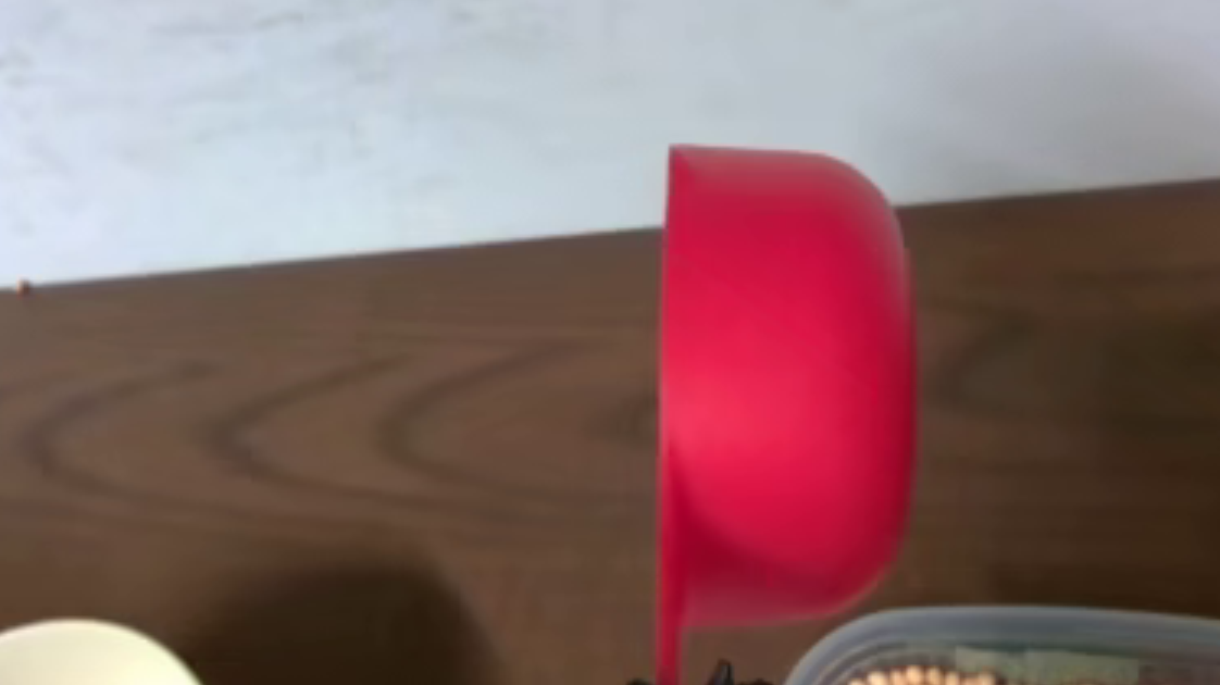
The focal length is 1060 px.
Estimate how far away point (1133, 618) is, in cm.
28.0
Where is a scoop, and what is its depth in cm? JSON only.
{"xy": [787, 321], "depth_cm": 9.4}
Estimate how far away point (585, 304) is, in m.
0.483
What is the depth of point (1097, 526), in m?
0.369
